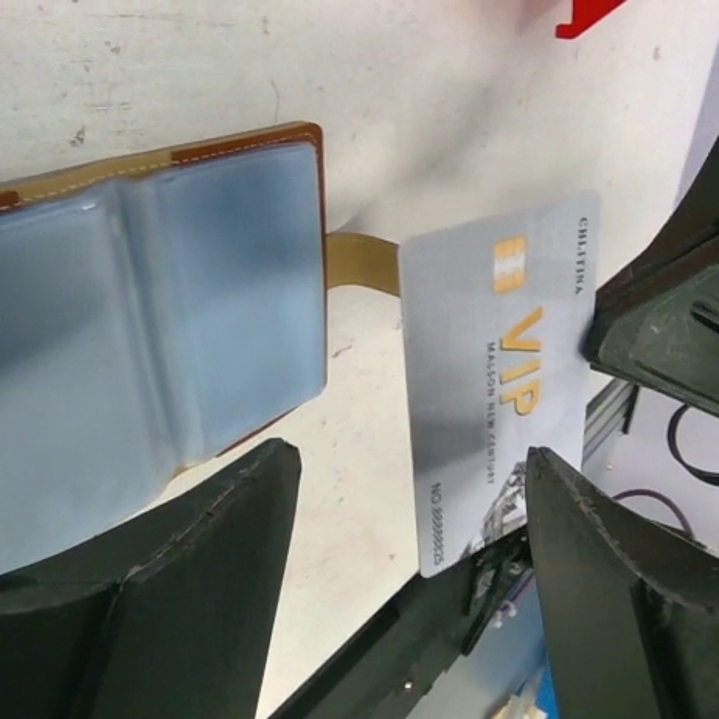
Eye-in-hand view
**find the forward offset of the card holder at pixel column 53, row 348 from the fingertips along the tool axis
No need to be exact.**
3cm

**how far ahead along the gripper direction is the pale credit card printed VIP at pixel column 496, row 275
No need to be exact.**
2cm

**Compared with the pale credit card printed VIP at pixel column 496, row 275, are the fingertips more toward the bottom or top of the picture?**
bottom

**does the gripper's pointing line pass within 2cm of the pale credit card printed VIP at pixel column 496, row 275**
no

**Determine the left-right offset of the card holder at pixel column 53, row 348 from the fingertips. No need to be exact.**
9cm to the left

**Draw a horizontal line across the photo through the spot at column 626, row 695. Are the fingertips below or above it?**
above

